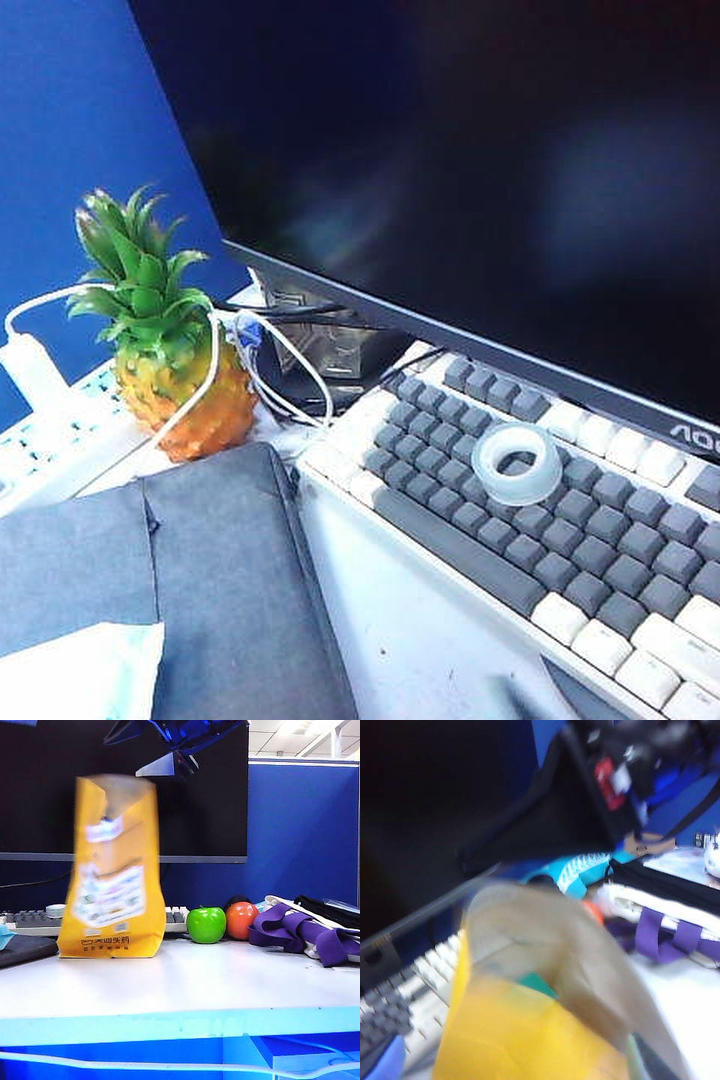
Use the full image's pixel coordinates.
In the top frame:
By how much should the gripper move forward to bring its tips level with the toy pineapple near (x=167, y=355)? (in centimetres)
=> 41 cm.
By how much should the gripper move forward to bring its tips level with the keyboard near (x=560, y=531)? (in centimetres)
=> 25 cm.
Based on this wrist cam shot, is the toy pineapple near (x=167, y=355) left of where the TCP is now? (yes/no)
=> yes
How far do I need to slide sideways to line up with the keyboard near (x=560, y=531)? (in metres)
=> Roughly 0.17 m right.
